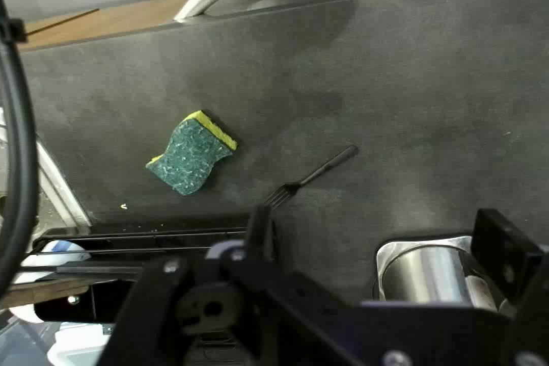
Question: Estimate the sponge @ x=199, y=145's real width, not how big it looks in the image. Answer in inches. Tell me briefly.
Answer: To fit around the sponge @ x=199, y=145, the fingers should spread 3in.

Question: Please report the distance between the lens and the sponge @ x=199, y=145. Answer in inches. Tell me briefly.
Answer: The range from the camera to the sponge @ x=199, y=145 is 19in.

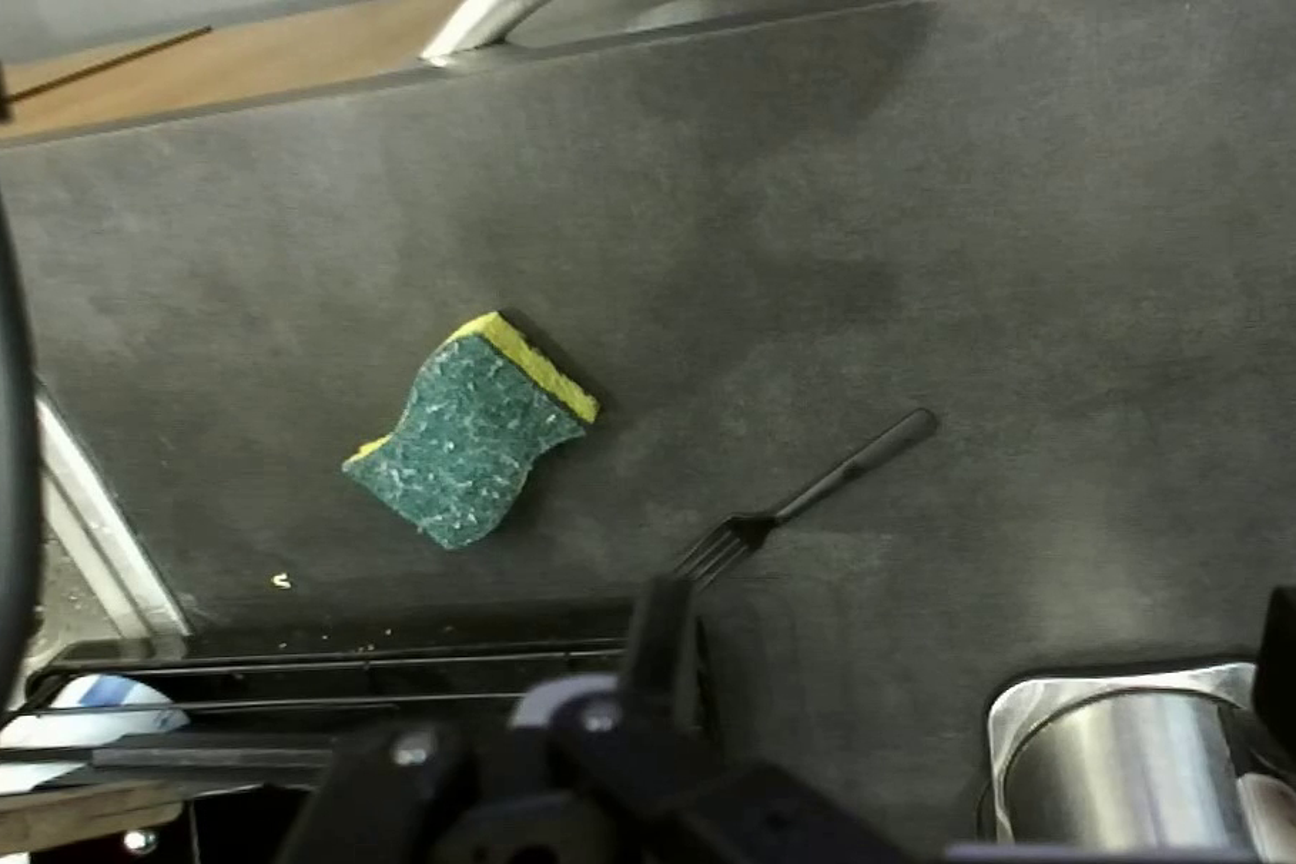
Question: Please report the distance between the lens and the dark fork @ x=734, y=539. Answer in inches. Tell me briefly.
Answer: The range from the camera to the dark fork @ x=734, y=539 is 22in.

